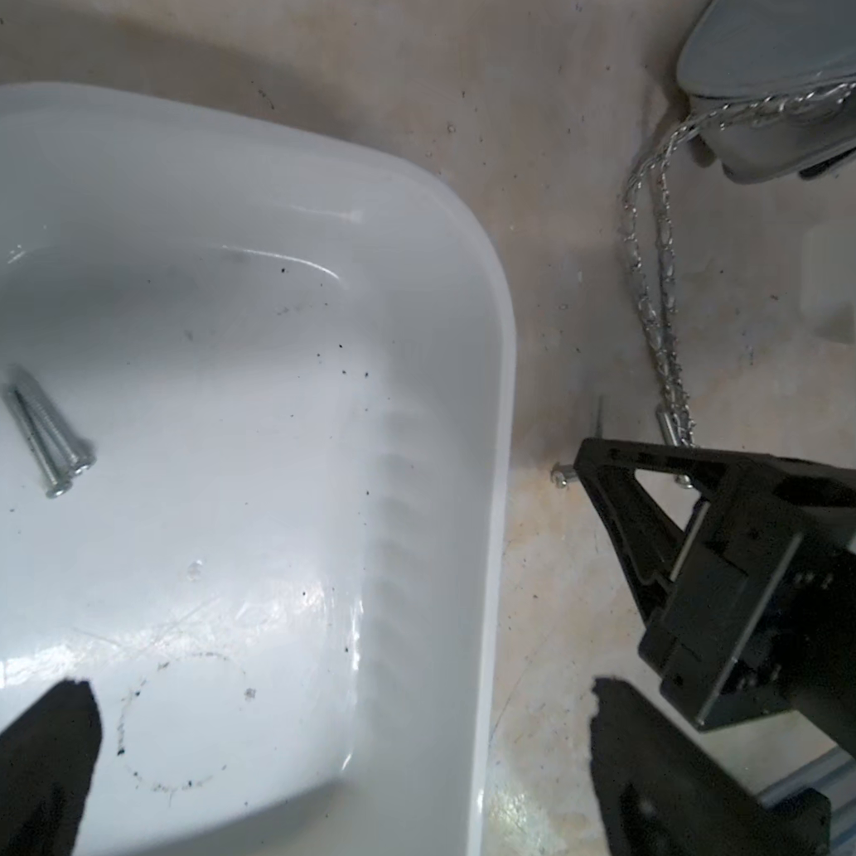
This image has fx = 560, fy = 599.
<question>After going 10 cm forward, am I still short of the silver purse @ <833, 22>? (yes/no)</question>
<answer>yes</answer>
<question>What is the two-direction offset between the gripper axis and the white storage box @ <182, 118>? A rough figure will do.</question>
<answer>left 4 cm, up 8 cm</answer>
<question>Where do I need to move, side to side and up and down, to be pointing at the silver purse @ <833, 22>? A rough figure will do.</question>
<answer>right 19 cm, up 11 cm</answer>
